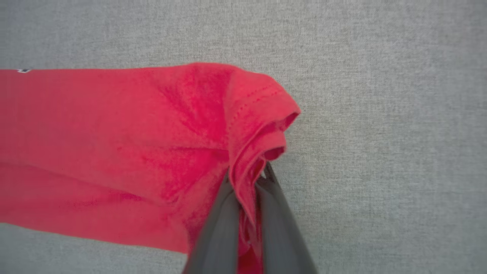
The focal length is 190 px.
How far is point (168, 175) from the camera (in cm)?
13.3
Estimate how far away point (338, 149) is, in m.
0.122
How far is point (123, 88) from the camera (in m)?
0.142
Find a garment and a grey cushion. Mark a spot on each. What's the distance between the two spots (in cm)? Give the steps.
Garment: at (126, 139), depth ≈ 13.8 cm
Grey cushion: at (377, 63), depth ≈ 12.2 cm
Difference in the image plane ≈ 18.4 cm
Depth difference = 13.8 - 12.2 = 1.6 cm
Straight-line distance = √(difference in the image plane² + depth difference²) = √(18.4² + 1.6²) = 18.5 cm
